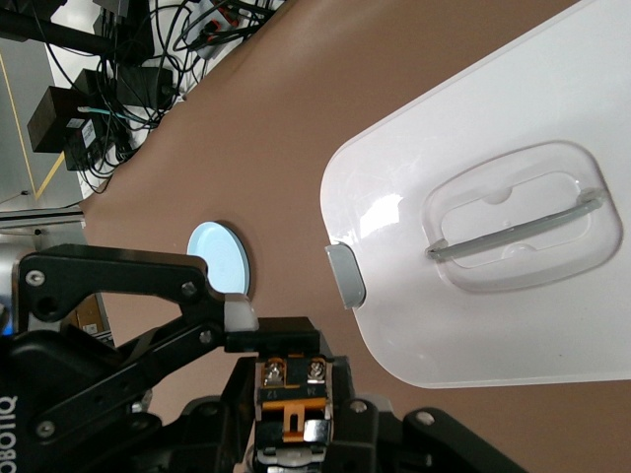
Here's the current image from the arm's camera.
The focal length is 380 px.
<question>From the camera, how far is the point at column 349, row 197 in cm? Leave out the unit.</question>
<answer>35.8</answer>
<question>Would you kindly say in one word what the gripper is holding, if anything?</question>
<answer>Nothing</answer>
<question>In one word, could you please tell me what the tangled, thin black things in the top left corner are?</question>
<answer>Cables</answer>
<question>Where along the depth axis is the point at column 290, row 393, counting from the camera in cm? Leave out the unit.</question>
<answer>13.2</answer>
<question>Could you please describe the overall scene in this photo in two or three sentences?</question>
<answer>A black robotic gripper reaches in from the bottom left over a plain brown surface. A large white lid or container with a grey handle lies on the right, and a small light blue round object sits near the gripper. In the top left corner, there is a tangle of black cables and black boxes beyond the edge of the surface.</answer>
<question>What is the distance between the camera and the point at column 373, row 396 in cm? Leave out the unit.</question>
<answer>16.8</answer>
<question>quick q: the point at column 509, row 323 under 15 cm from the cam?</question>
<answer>no</answer>
